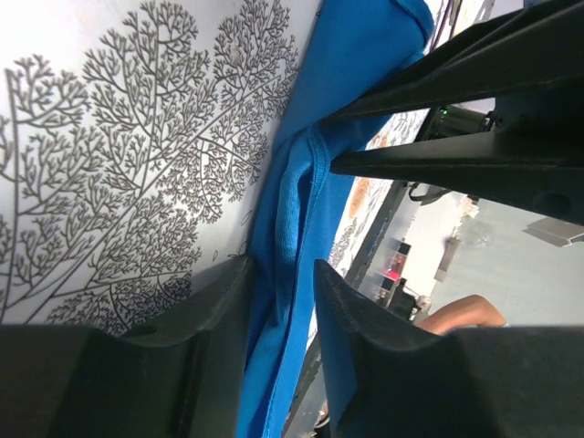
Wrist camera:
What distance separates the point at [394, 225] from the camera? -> 60.5 centimetres
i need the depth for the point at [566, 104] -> 12.3 centimetres
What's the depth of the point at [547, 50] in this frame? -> 9.4 centimetres
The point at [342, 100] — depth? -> 13.2 centimetres
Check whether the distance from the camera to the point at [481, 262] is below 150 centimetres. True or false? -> false
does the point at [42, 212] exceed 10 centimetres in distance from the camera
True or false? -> false
